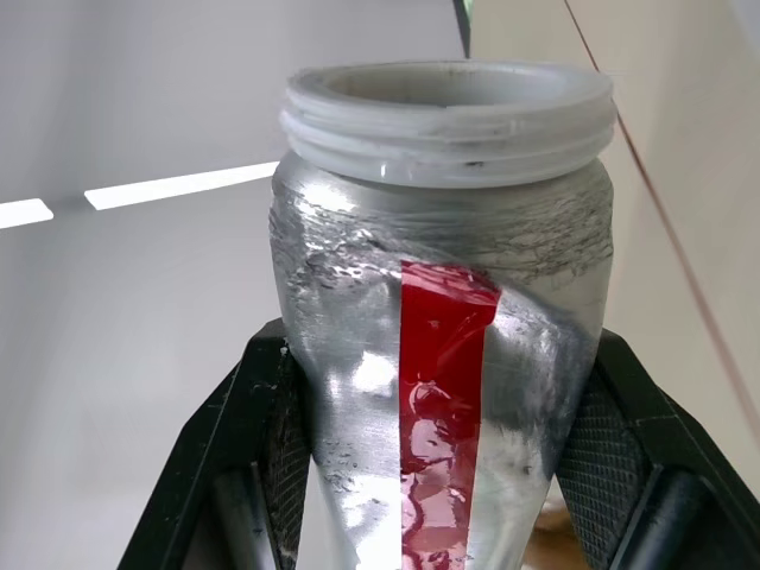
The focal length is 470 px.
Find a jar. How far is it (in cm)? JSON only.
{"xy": [445, 298], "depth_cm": 5.6}
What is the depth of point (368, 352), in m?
0.06
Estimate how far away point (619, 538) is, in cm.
6.2
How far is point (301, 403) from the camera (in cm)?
7.3
